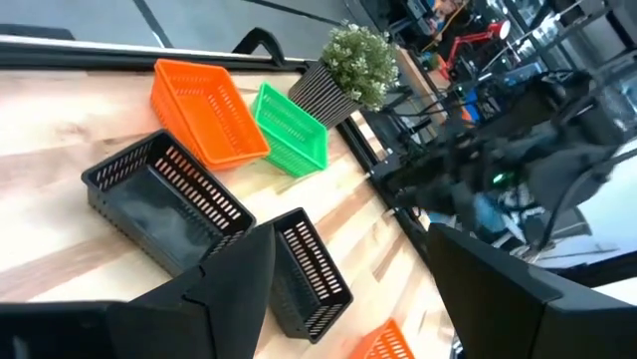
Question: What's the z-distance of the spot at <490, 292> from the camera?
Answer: Approx. 7.3 cm.

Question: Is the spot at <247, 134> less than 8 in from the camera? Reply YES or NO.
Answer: NO.

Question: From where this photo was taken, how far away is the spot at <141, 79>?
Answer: Approx. 45.1 cm.

